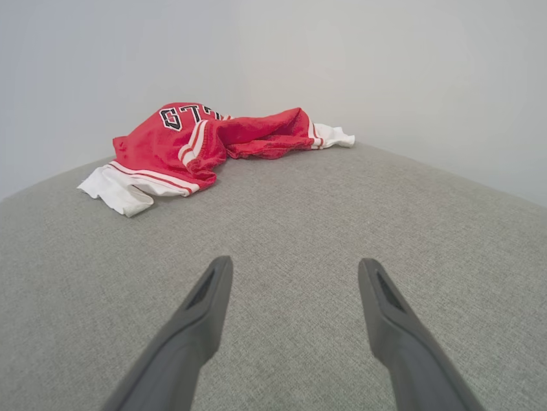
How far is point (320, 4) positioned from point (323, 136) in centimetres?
35.3

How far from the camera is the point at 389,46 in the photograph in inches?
22.17

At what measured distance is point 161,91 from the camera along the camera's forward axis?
94.9 centimetres

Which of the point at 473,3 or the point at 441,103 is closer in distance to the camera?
the point at 473,3

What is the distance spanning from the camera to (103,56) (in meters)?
0.852

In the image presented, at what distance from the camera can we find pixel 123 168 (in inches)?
16.53

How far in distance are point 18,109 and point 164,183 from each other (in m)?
0.707

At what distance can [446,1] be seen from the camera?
1.537 feet

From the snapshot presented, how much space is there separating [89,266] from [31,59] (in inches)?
30.25

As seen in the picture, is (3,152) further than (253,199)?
Yes

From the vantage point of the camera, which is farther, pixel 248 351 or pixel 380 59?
pixel 380 59

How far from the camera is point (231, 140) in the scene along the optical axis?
419mm

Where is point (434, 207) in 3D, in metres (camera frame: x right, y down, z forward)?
(0.154, 0.001, 0.299)

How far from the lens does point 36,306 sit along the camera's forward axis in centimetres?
26.4

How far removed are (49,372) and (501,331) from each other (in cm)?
28.7

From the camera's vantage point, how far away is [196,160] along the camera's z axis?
1.185ft

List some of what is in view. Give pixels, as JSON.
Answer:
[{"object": "shirt", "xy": [182, 142]}]

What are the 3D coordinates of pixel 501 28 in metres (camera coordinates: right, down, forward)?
(0.320, -0.248, 0.428)
